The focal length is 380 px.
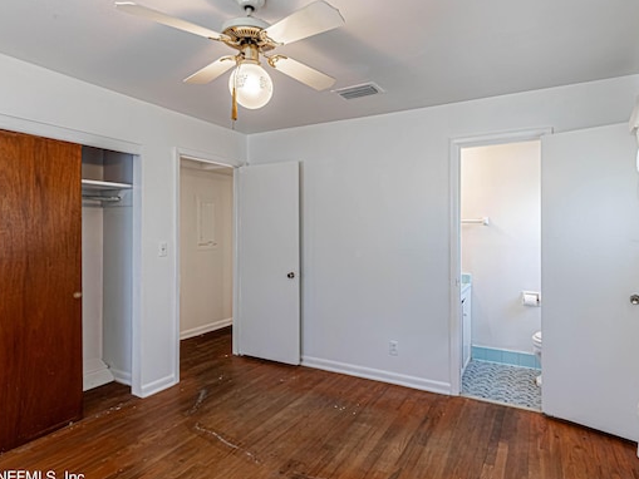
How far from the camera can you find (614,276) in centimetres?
234

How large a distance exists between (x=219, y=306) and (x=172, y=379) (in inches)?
79.2

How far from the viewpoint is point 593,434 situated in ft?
7.95

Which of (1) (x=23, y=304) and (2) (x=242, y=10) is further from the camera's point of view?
(1) (x=23, y=304)

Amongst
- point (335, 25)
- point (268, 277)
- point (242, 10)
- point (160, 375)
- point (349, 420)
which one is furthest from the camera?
point (268, 277)

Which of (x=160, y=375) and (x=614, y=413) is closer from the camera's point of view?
(x=614, y=413)

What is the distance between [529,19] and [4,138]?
3024mm

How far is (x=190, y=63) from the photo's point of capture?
243 cm

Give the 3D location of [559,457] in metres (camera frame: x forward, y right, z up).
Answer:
(2.21, 1.44, -1.31)

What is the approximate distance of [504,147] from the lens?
3.85 m

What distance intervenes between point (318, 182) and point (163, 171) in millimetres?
1384

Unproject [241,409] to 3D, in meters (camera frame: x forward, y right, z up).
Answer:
(2.97, -0.58, -1.29)

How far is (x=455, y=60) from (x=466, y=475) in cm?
243

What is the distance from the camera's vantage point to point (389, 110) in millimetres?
3295

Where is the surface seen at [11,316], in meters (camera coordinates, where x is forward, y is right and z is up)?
(2.50, -1.87, -0.47)

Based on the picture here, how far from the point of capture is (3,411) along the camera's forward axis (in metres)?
2.48

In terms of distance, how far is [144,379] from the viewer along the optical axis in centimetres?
327

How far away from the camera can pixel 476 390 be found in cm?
321

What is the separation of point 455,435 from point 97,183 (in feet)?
10.4

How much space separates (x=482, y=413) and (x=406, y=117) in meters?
2.46

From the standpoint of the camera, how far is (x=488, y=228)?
398 centimetres

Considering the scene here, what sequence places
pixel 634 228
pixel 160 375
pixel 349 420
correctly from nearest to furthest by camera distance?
pixel 634 228
pixel 349 420
pixel 160 375

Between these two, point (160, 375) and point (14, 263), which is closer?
point (14, 263)
